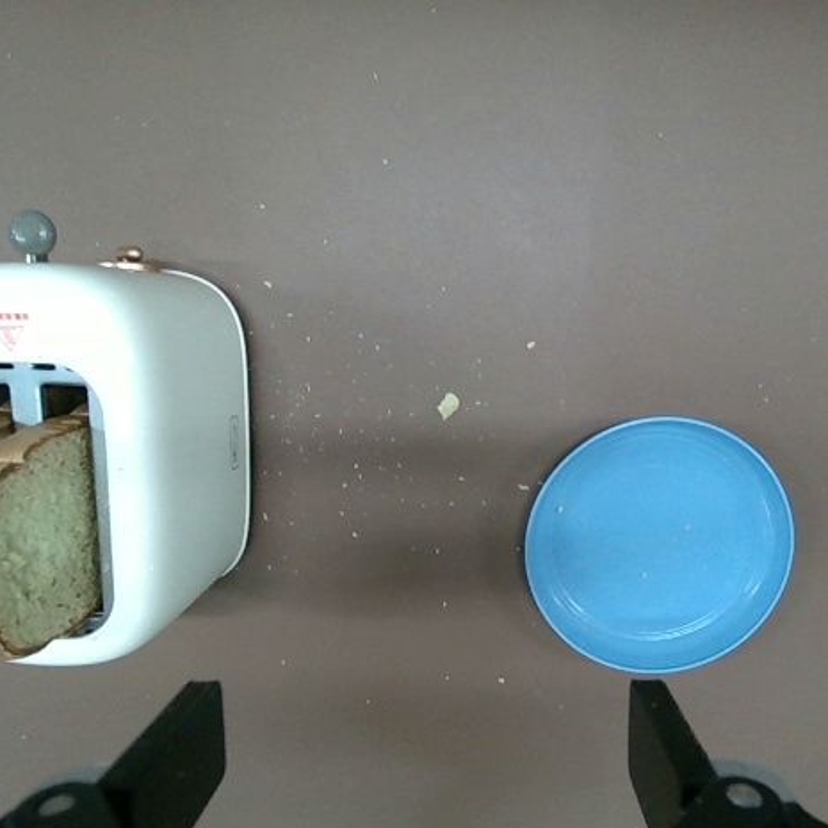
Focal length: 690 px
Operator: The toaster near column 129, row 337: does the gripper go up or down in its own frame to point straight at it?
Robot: Up.
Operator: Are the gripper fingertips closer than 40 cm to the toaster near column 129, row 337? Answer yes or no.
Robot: Yes.
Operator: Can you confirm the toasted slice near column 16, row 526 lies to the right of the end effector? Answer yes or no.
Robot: No.
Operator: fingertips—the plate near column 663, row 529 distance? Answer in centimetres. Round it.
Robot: About 39 cm.
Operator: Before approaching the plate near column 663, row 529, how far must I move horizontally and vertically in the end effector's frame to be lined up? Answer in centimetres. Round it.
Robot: Right: 16 cm, down: 4 cm.
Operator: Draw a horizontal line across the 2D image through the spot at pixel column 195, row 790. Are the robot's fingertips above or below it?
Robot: Above.
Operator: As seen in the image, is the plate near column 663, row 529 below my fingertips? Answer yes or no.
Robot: No.
